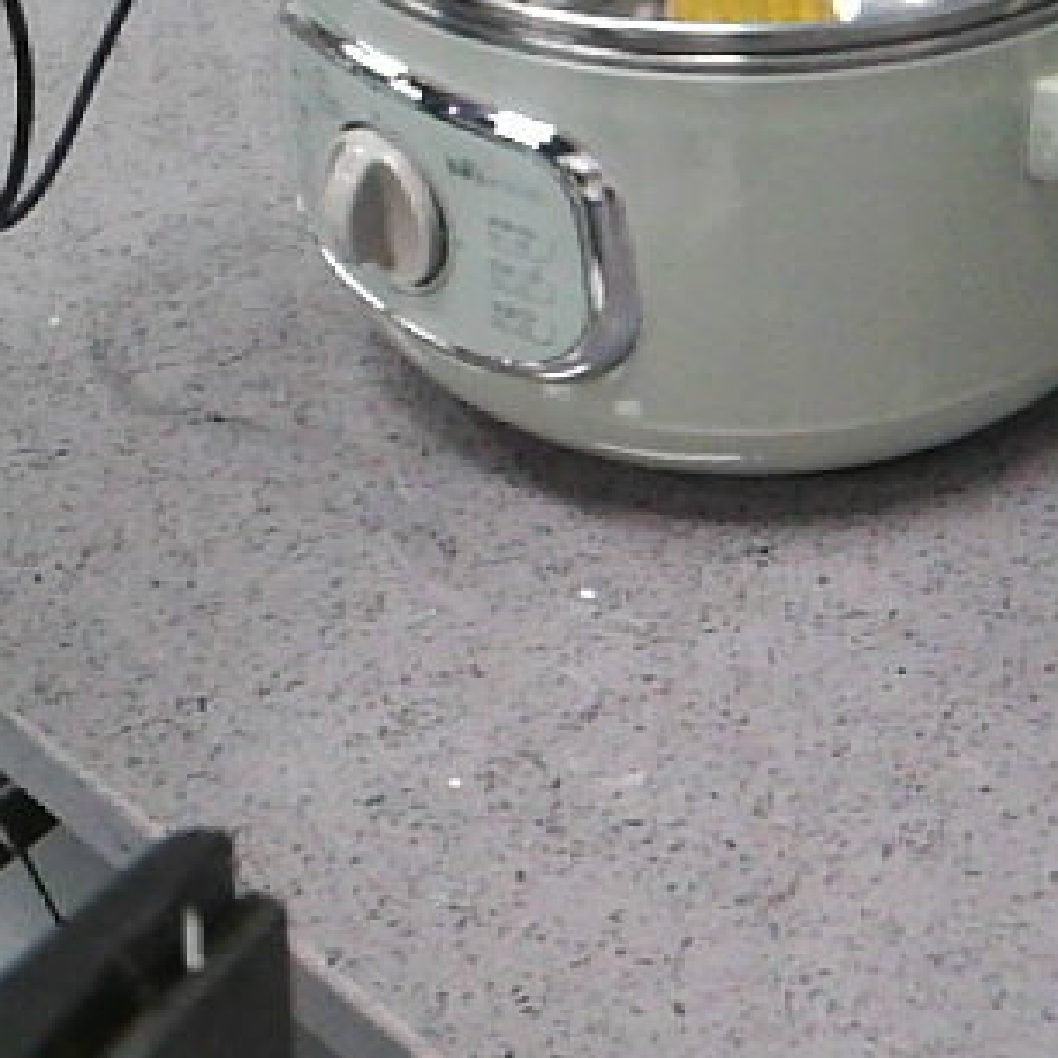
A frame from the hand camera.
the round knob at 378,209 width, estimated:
3 centimetres
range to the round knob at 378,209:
40 centimetres
